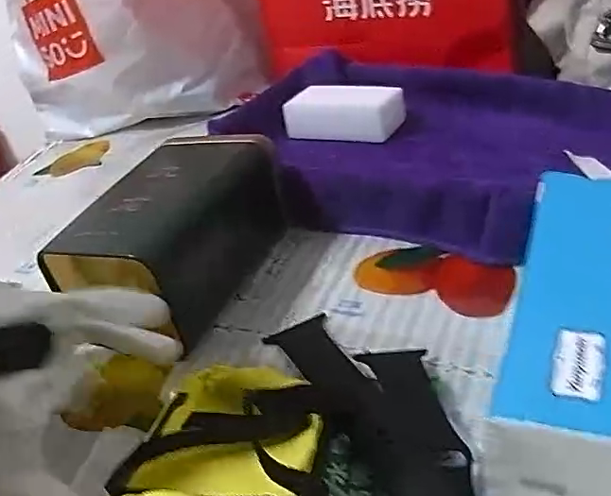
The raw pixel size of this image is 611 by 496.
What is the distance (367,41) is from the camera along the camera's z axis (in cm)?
51.3

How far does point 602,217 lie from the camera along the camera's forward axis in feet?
0.718

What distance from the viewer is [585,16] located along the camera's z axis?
16.59 inches

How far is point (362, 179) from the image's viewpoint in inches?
12.57

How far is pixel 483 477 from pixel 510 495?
0.037ft

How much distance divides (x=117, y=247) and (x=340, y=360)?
0.111 m

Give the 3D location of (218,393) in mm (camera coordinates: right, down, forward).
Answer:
(-32, 51, 203)

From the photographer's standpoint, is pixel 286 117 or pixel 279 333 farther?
pixel 286 117

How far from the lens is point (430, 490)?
177mm

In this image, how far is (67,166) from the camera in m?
0.538

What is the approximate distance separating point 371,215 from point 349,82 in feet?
0.739

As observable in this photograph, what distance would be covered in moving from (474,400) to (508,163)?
20.5cm

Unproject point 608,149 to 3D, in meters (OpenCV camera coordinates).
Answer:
(0.217, -0.084, 0.387)

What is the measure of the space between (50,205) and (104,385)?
0.264 meters

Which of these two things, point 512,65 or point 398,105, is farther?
point 512,65

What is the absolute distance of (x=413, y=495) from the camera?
0.178m

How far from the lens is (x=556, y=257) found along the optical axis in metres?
0.204

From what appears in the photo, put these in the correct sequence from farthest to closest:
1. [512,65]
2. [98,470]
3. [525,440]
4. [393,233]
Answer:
[512,65] → [393,233] → [98,470] → [525,440]

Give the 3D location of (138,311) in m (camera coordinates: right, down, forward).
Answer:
(-0.071, 0.025, 0.243)

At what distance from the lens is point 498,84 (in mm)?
449

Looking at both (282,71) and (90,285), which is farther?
(282,71)

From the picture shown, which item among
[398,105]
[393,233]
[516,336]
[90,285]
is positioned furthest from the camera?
[398,105]

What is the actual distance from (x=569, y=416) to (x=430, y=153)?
28.5 cm
